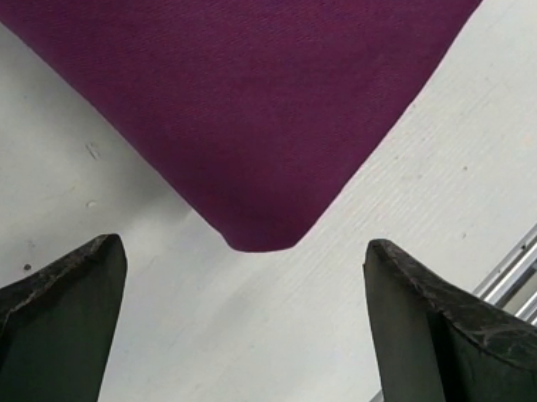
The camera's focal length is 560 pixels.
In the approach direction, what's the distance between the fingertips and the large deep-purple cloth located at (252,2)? Approx. 2.3 inches.
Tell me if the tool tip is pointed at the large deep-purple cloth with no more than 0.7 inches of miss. nope
